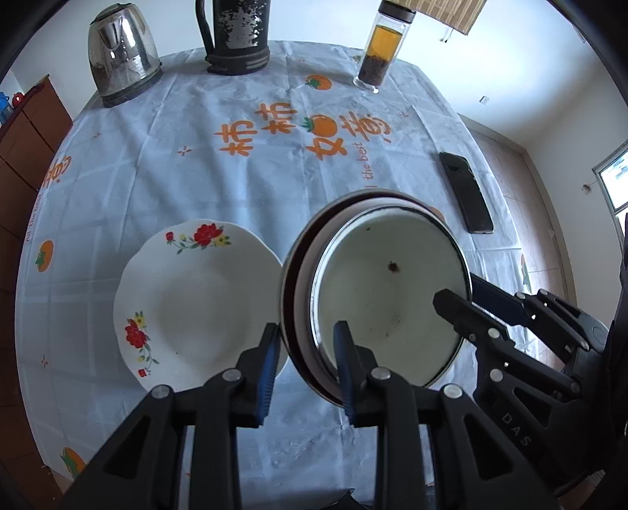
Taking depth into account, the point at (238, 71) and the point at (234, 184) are 29.7 centimeters apart.
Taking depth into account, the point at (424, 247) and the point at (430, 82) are 67.4 centimeters apart.
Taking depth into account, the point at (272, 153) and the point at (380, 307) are 25.1 centimeters apart.
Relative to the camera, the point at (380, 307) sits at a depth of 15.9 centimeters.
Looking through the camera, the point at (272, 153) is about 29.9 centimeters away.
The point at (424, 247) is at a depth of 14.4 centimeters.
